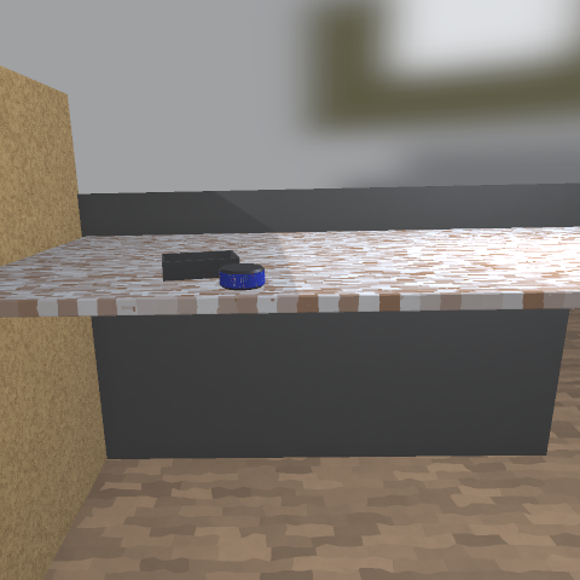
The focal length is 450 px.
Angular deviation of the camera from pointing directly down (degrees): 76
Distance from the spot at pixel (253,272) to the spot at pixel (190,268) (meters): 0.156
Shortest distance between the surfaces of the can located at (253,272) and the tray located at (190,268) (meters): 0.035
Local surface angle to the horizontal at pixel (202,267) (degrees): 90
